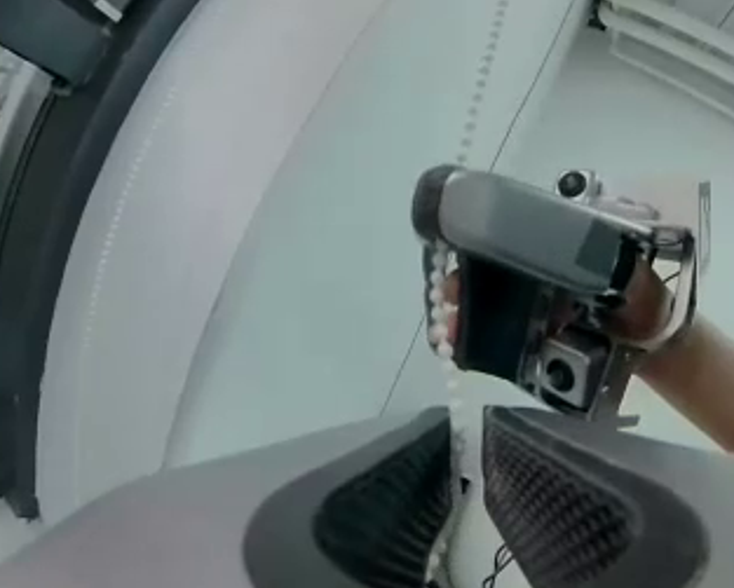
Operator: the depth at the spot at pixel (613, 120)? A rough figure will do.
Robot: 141cm from the camera.
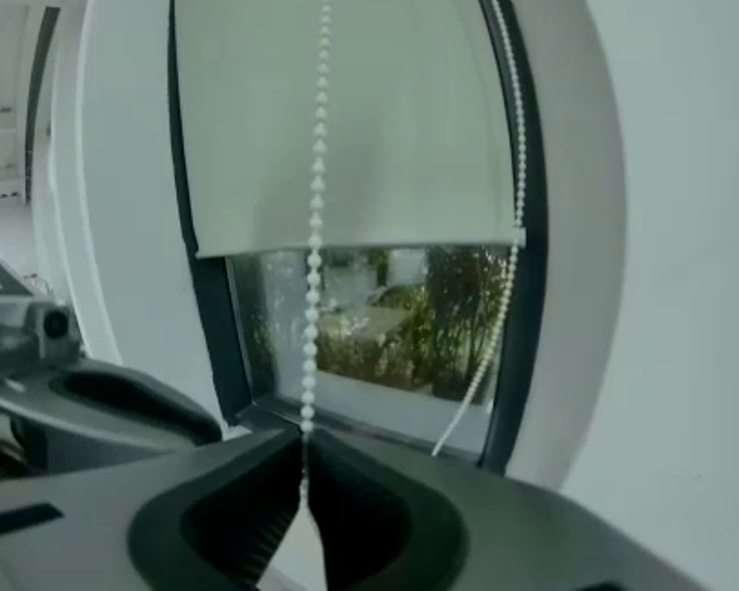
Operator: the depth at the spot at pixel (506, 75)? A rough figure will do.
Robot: 27cm from the camera.
